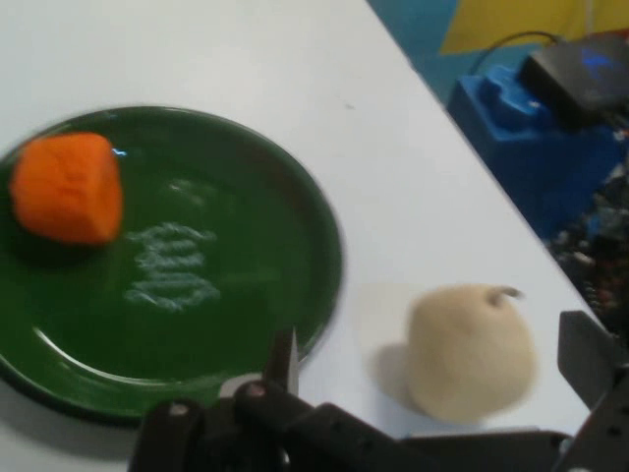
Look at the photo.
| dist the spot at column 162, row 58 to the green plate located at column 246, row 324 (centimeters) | 25.5 |
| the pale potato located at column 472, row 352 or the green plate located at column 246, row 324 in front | pale potato |
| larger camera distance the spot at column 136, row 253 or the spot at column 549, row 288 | spot at column 549, row 288 |
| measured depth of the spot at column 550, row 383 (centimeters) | 39.0 |
